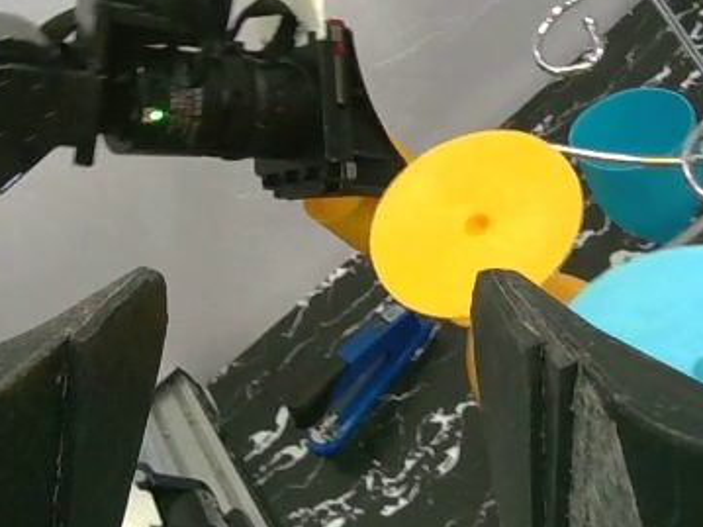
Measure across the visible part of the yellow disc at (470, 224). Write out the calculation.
Real span ≈ 7.3 cm
Edges: (379, 273), (573, 171)
Span in the image = √((573 - 379)² + (273 - 171)²) = 219 px
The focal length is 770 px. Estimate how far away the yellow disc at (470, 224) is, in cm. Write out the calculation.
Distance = focal length × real span / span in the image = 770 × 7.3 / 219 = 25.7 cm
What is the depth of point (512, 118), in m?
0.873
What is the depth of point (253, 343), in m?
0.819
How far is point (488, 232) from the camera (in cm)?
26.1
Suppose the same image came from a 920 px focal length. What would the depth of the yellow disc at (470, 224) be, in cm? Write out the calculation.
Distance = focal length × real span / span in the image = 920 × 7.3 / 219 = 30.7 cm
